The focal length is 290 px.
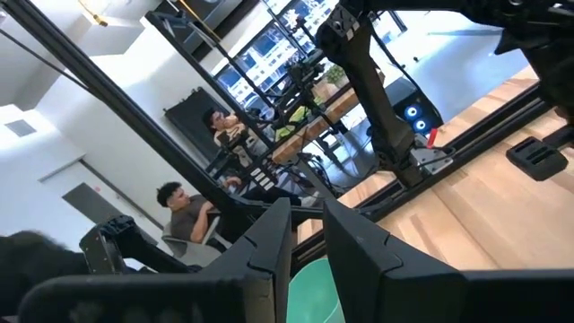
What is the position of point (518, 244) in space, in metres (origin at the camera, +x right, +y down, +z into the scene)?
(0.334, 0.121, 0.413)

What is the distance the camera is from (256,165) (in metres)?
1.878

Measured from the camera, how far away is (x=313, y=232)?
31.40 inches

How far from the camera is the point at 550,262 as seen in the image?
37.2 cm

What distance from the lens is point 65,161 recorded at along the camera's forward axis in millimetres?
4099

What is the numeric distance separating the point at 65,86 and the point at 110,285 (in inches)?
200.68

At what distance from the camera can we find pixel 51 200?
3.651 metres

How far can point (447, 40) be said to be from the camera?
351.9 centimetres

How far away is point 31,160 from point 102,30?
1936 mm

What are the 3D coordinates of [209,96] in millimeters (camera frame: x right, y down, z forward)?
(-987, -825, 3810)

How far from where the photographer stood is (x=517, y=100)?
60.2 centimetres

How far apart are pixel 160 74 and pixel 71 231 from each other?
231.7 cm

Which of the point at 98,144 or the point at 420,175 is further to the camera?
the point at 98,144

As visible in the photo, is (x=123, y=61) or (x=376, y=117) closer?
(x=376, y=117)

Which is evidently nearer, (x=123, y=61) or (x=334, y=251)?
(x=334, y=251)

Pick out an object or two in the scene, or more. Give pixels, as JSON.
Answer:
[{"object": "seated person", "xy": [183, 211]}]

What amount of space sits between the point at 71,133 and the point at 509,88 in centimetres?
508.1

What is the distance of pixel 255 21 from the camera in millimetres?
4235
